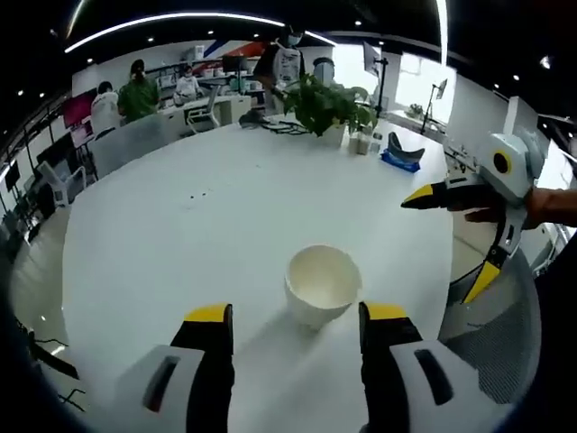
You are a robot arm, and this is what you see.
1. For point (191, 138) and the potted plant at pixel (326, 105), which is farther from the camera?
point (191, 138)
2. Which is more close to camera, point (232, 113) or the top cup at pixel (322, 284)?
the top cup at pixel (322, 284)
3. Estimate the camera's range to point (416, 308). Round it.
25 centimeters
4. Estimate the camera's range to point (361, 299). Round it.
27 centimeters
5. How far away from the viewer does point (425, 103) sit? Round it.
347 centimeters
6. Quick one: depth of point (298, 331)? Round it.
23 centimeters
